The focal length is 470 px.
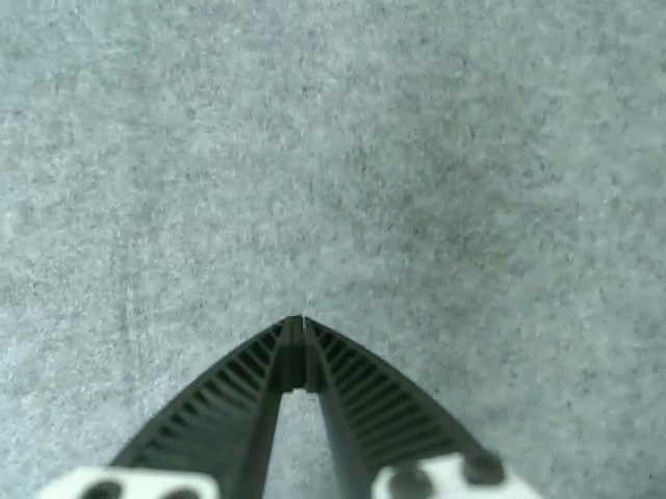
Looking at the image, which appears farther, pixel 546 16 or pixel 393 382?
pixel 546 16

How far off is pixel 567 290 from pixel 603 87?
0.423 ft

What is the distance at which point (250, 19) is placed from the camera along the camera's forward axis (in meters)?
0.289

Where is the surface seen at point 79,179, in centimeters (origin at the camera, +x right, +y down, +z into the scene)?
(-14.8, -4.2, 27.9)

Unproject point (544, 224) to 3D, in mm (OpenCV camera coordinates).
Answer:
(131, -17, 289)

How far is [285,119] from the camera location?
0.936ft

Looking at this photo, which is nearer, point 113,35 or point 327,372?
point 327,372

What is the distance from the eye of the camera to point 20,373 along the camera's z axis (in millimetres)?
271

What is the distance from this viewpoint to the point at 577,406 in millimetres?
283

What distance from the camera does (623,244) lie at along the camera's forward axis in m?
0.290

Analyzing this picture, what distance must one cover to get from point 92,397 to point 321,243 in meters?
0.159

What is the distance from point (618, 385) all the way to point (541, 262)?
0.087 metres

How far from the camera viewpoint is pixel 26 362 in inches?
10.70

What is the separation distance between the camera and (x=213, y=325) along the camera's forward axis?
27.7 cm

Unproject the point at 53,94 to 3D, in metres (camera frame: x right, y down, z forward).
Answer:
(-0.166, -0.094, 0.281)

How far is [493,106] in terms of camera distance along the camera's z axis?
0.291 m

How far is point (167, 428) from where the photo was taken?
0.088m

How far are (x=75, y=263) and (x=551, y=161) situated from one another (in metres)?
0.292

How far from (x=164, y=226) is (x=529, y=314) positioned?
0.225 metres

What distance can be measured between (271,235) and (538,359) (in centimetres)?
17.7

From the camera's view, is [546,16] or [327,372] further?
[546,16]
